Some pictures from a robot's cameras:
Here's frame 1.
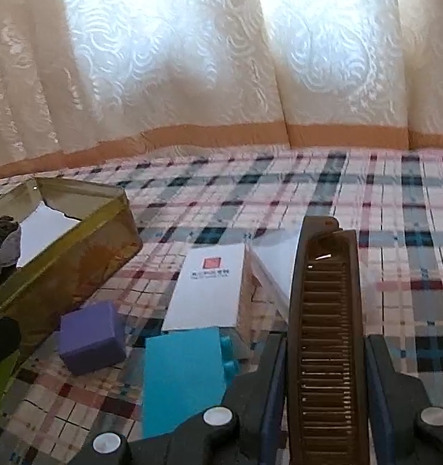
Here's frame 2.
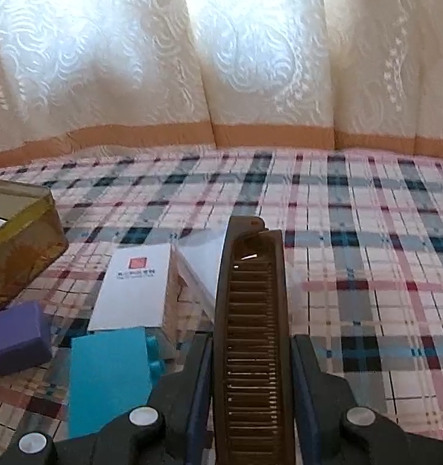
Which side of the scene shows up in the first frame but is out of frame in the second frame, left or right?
left

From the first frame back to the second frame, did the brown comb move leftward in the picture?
yes

